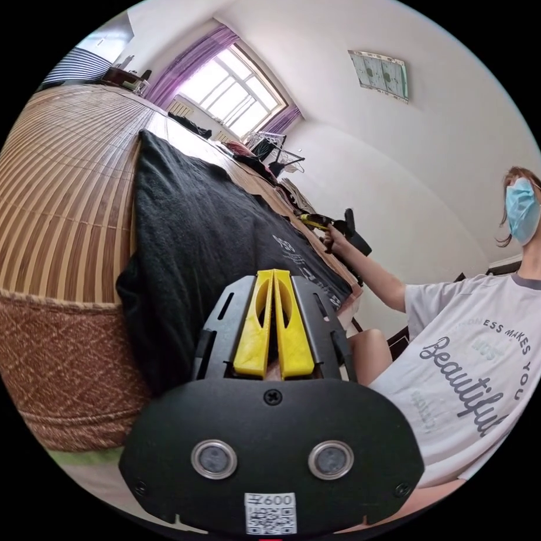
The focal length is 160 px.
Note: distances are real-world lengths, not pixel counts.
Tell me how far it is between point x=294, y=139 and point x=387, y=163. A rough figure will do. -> 2.4m
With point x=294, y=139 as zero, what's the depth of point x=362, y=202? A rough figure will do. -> -0.8m
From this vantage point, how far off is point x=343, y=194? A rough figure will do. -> 2.8m
